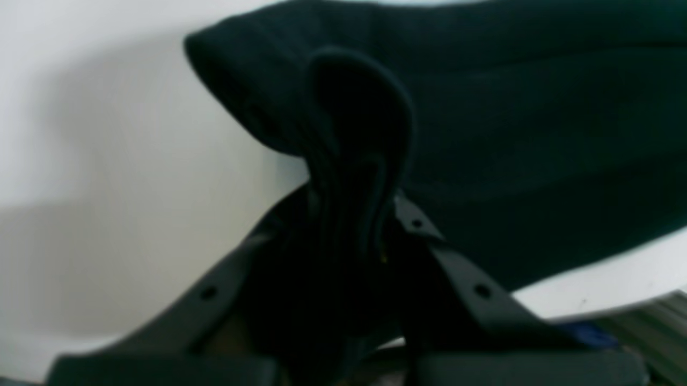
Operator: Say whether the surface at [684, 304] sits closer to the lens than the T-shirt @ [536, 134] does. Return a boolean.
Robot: False
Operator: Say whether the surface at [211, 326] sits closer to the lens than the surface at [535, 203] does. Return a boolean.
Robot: True
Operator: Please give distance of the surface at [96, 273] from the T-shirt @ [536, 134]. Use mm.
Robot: roughly 219 mm
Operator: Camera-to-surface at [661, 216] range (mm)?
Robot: I'd estimate 154 mm.
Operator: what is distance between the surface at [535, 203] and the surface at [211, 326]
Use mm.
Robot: Looks like 154 mm.
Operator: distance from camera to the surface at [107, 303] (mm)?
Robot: Looks like 140 mm.
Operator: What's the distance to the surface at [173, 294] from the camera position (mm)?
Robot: I'd estimate 144 mm.
